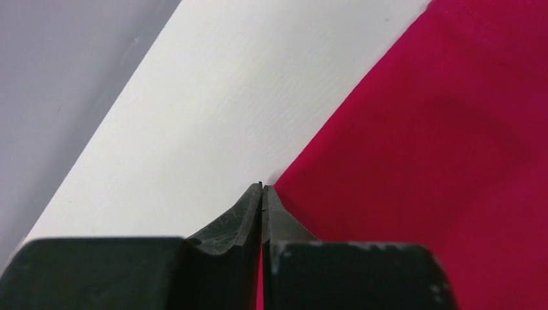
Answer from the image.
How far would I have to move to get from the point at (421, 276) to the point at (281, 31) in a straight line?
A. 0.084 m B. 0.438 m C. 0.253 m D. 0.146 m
D. 0.146 m
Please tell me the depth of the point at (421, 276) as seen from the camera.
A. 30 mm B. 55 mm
A. 30 mm
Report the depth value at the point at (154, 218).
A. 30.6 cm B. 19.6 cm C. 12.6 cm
B. 19.6 cm
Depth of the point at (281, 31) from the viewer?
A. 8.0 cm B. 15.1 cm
B. 15.1 cm
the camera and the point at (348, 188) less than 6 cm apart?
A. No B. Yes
A. No
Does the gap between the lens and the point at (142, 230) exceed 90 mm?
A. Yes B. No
A. Yes
